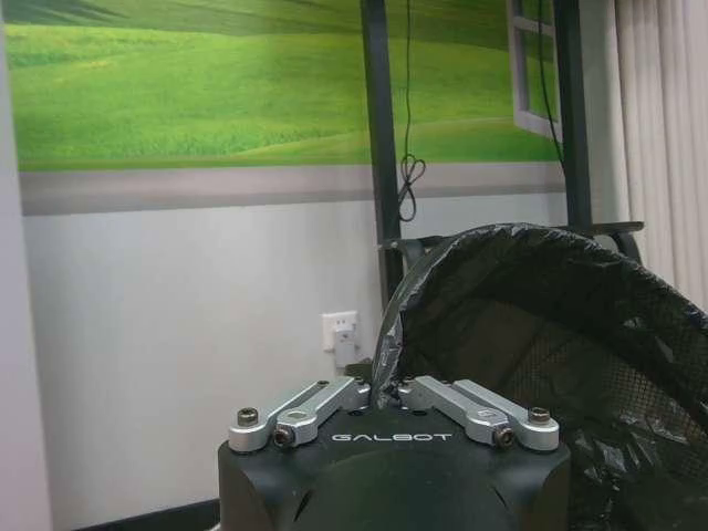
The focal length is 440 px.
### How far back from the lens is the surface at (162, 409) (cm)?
~91.4 centimetres.

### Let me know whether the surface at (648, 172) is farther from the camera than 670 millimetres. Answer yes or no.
Yes.

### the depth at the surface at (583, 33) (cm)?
~113.9 centimetres.

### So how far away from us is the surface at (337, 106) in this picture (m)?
~1.012 metres.

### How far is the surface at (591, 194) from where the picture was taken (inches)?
~46.0 inches.

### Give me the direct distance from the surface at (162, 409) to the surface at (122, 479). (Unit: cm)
~15.9 centimetres.

